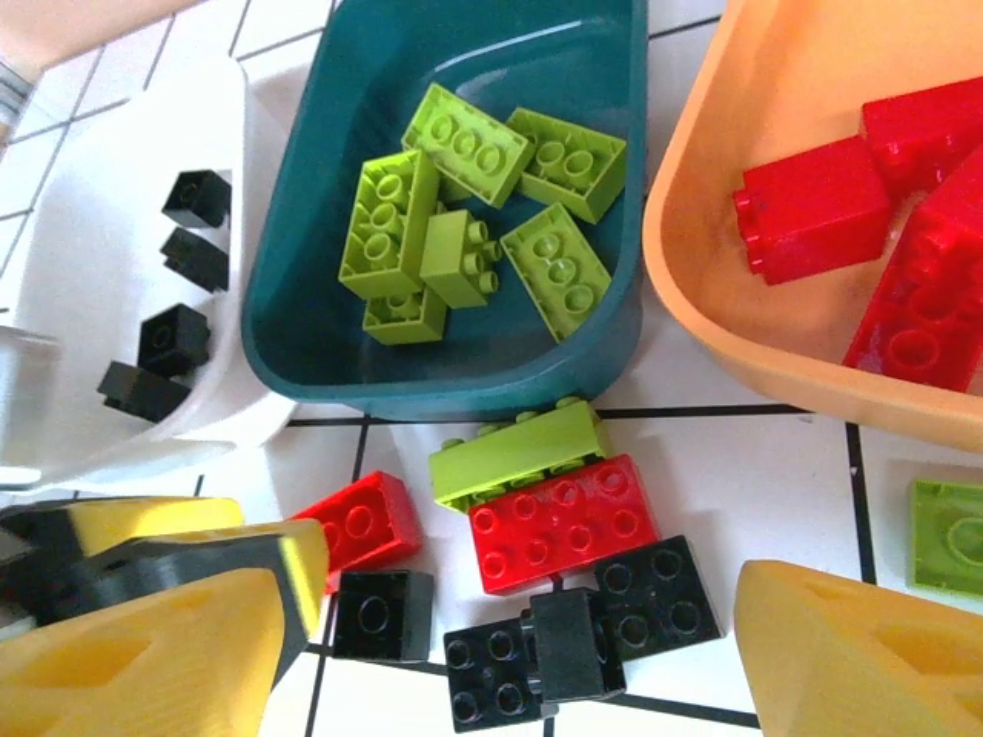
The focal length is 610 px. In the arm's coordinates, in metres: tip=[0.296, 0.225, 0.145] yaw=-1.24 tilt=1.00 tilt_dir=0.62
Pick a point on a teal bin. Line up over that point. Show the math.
Teal bin: pixel (569, 60)
Going straight down, the gripper lands at: (654, 638)
Error right in the picture ~ -0.008 m
Error up in the picture ~ 0.278 m
Picture right, in the arm's axes = (cos(yaw), sin(yaw)) = (cos(-1.24), sin(-1.24)) = (0.325, -0.946)
Picture up, in the arm's axes = (-sin(yaw), cos(yaw)) = (0.946, 0.325)
Move = error right * picture right + error up * picture up = -0.008 * (0.325, -0.946) + 0.278 * (0.946, 0.325) = (0.260, 0.098) m
Goal = tip + move = (0.296, 0.225) + (0.260, 0.098) = (0.556, 0.323) m
Length of the move = sqrt(0.260**2 + 0.098**2) = 0.278 m
Already lined up (within 0.02 m)? 0.278 >= 0.02, so no
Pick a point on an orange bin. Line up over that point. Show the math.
Orange bin: pixel (790, 72)
Going straight down, the gripper lands at: (654, 638)
Error right in the picture ~ 0.084 m
Error up in the picture ~ 0.215 m
Picture right, in the arm's axes = (cos(yaw), sin(yaw)) = (cos(-1.24), sin(-1.24)) = (0.325, -0.946)
Picture up, in the arm's axes = (-sin(yaw), cos(yaw)) = (0.946, 0.325)
Move = error right * picture right + error up * picture up = 0.084 * (0.325, -0.946) + 0.215 * (0.946, 0.325) = (0.231, -0.010) m
Goal = tip + move = (0.296, 0.225) + (0.231, -0.010) = (0.527, 0.215) m
Length of the move = sqrt(0.231**2 + (-0.010)**2) = 0.231 m
Already lined up (within 0.02 m)? 0.231 >= 0.02, so no
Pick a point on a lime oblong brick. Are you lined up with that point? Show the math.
Lime oblong brick: pixel (476, 149)
Going straight down, the gripper lands at: (654, 638)
Error right in the picture ~ -0.049 m
Error up in the picture ~ 0.206 m
Picture right, in the arm's axes = (cos(yaw), sin(yaw)) = (cos(-1.24), sin(-1.24)) = (0.325, -0.946)
Picture up, in the arm's axes = (-sin(yaw), cos(yaw)) = (0.946, 0.325)
Move = error right * picture right + error up * picture up = -0.049 * (0.325, -0.946) + 0.206 * (0.946, 0.325) = (0.179, 0.113) m
Goal = tip + move = (0.296, 0.225) + (0.179, 0.113) = (0.475, 0.338) m
Length of the move = sqrt(0.179**2 + 0.113**2) = 0.212 m
Lined up (within 0.02 m)? 0.212 >= 0.02, so no
